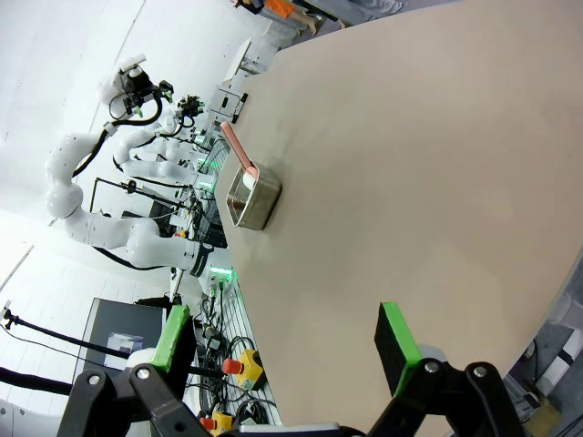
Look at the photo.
**Question:** Can you tell how far the surface at 436,379 is from the camera?
**Answer:** 88 mm.

**Question:** Depth reading at the surface at 82,124?
**Answer:** 3799 mm.

**Question:** Checking: how far is the surface at 552,360 from my camera right now?
**Answer:** 716 mm.

**Question:** closer one? the surface at 533,54 / the surface at 441,22
**Answer:** The surface at 533,54.

**Question:** what is distance of the surface at 436,201 to the camera
**Answer:** 296 mm.

**Question:** Where along the depth axis is the surface at 223,294, counting from the camera?
**Answer:** 1177 mm.

**Question:** Not the pixel distance, the real one: how far is the surface at 441,22 from the surface at 223,294?
**Answer:** 1079 mm.

